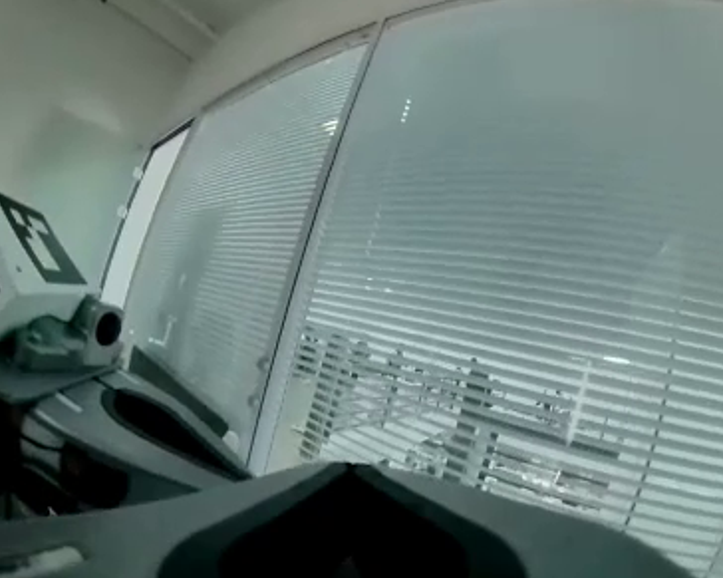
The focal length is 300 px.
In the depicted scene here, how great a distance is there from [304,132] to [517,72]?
0.59m

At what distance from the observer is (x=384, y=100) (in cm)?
70.6

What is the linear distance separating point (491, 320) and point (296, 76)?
3.636 feet

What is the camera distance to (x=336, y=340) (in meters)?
0.58

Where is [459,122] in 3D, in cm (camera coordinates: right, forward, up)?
(20.6, 57.1, 34.8)

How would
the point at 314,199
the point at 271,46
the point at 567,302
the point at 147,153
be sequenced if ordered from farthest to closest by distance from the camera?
the point at 147,153 → the point at 271,46 → the point at 314,199 → the point at 567,302

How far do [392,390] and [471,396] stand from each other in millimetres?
134

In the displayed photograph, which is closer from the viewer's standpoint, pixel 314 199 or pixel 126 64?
pixel 314 199

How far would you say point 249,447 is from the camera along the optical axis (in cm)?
61.2

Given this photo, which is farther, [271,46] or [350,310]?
[271,46]

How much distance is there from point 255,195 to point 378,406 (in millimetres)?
722

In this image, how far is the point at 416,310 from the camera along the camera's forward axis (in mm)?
512

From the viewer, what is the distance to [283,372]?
0.62m

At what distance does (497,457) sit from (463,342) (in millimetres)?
180

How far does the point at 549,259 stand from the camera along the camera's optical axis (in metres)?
0.42

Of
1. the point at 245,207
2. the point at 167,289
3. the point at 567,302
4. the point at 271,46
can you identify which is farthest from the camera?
the point at 271,46

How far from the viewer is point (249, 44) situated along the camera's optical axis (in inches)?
57.30

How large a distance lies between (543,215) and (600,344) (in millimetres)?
218

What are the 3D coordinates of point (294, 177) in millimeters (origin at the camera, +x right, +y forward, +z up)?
(-183, 797, 311)

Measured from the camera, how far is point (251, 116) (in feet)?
3.56

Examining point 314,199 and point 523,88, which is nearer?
point 523,88

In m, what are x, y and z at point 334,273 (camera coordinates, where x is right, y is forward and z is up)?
(-0.056, 0.627, 0.034)

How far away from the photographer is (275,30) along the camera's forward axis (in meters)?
1.31
